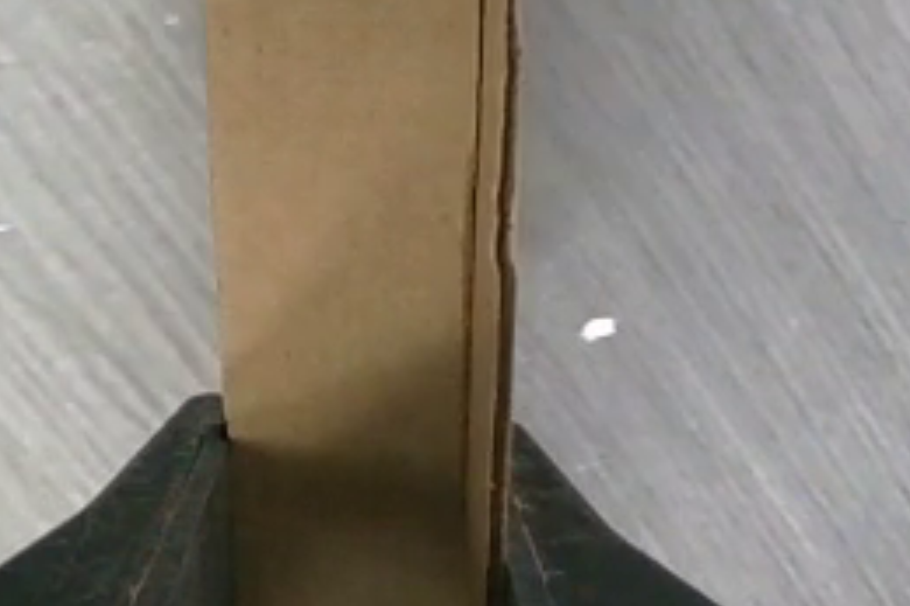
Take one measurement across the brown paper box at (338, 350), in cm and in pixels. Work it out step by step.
Real size: about 2.5 cm
Edges: (223, 346), (509, 358)
Apparent size = sqrt((509 - 223)^2 + (358 - 346)^2) = 286 px
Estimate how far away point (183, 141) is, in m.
0.201
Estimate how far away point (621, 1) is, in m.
0.196
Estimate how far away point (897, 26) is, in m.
0.198
